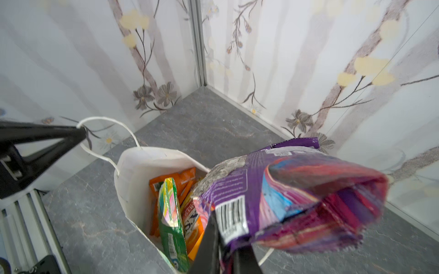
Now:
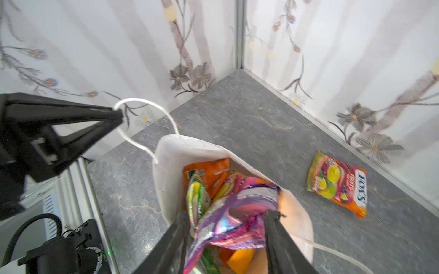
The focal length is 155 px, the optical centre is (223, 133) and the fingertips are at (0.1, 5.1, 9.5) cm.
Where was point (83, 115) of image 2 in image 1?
[47, 134]
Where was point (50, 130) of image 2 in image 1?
[15, 150]
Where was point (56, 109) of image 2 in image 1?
[21, 130]
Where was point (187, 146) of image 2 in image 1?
[150, 158]
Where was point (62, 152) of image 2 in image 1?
[27, 169]
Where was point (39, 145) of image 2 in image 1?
[6, 163]
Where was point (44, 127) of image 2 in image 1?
[11, 147]
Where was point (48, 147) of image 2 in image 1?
[13, 165]
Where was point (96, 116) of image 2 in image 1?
[60, 134]
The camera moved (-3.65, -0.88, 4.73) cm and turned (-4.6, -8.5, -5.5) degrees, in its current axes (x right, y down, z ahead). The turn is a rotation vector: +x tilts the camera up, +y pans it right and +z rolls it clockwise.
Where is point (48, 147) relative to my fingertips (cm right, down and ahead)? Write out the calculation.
In image 1: (13, 165)
Lens distortion: small, but non-square pixels can throw off triangulation
Depth ≈ 14.2 cm
Right of the camera = (x − centre x) × depth / focal length = (48 − 223) × 14.2 / 155 = -16.0 cm
Down from the camera = (y − centre y) × depth / focal length = (147 − 133) × 14.2 / 155 = 1.3 cm
Offset = (right, down, depth) − fingertips = (-16.0, 1.3, 14.2) − (0.1, 5.1, 9.5) = (-16.1, -3.8, 4.7) cm
Between the fingers? no
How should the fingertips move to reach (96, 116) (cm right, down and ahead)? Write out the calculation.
In image 1: (60, 134)
Lens distortion: small
With the camera's turn undone = (60, 134) rotated by (4.6, 8.5, 5.5) degrees = (102, 109)
Disparity in y = 109 − 116 = -7 px, too small to triangulate
Depth ≈ 16.7 cm
Right of the camera ≈ -13.7 cm
Down from the camera ≈ -1.6 cm
Offset = (right, down, depth) − fingertips = (-13.7, -1.6, 16.7) − (0.1, 5.1, 9.5) = (-13.8, -6.7, 7.2) cm
Between the fingers? no
